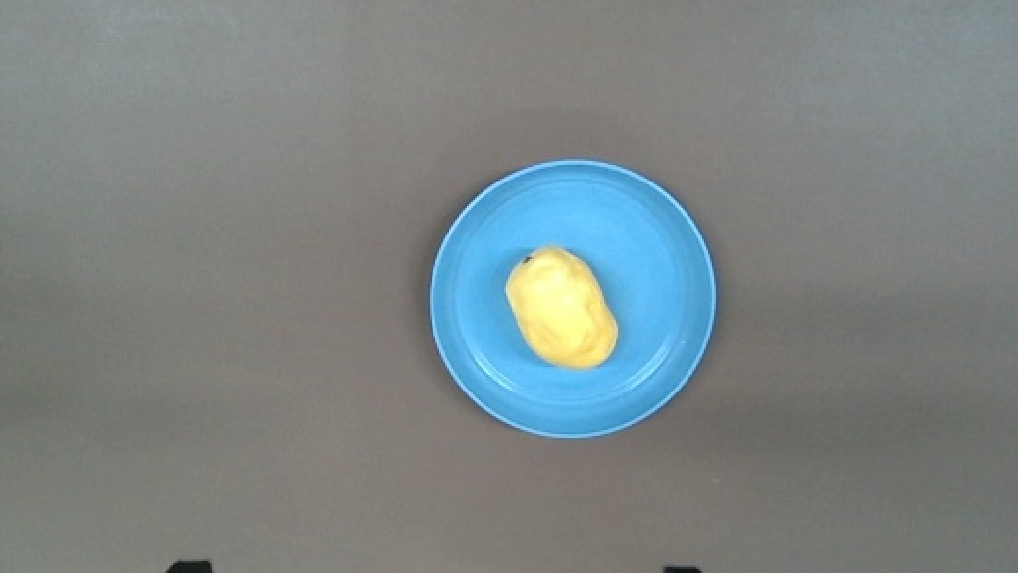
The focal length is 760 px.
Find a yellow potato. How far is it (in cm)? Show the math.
Pixel: (565, 322)
Endpoints: (534, 251), (587, 367)
Span in the image = √((587 - 534)² + (367 - 251)²) = 128 px
Real span ≈ 8.7 cm
Depth = focal length × real span / span in the image = 760 × 8.7 / 128 = 51.7 cm
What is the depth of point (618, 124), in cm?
52.2
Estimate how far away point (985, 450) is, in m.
0.567
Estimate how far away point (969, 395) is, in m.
0.558
